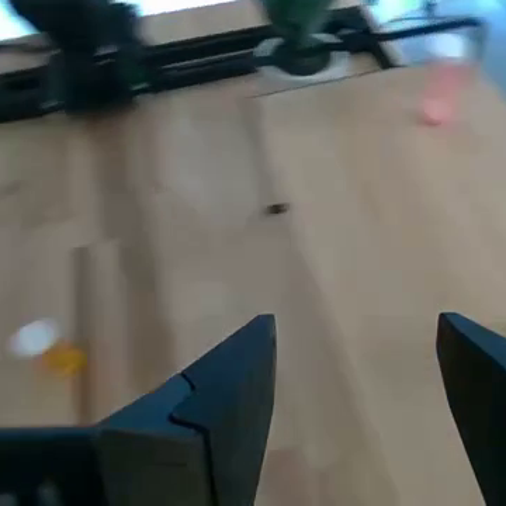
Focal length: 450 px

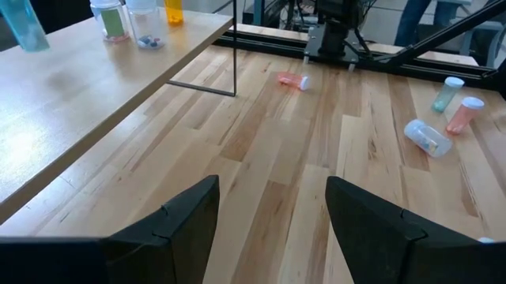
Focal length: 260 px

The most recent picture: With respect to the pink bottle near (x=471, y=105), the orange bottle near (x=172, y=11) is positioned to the left in the frame.
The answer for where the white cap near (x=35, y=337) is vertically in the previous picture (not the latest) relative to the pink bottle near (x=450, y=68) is down.
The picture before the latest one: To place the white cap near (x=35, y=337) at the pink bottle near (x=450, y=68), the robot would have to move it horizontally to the right in the image.
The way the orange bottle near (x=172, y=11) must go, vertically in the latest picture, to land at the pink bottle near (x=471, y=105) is down.
